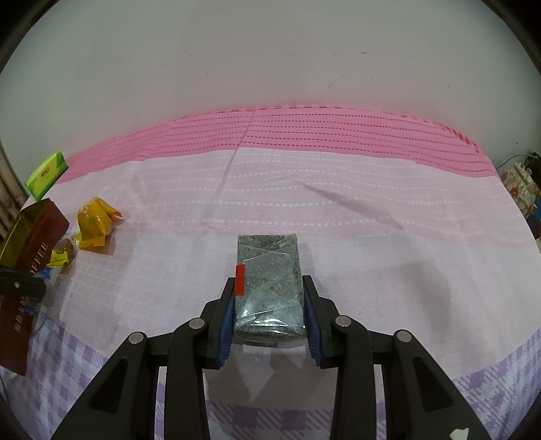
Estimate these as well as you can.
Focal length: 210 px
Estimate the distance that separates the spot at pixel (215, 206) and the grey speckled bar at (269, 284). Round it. ~10 cm
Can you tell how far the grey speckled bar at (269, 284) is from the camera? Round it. ~10 cm
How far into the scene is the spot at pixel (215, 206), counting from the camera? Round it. ~17 cm
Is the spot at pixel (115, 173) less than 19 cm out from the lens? no
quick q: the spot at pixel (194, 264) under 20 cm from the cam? yes
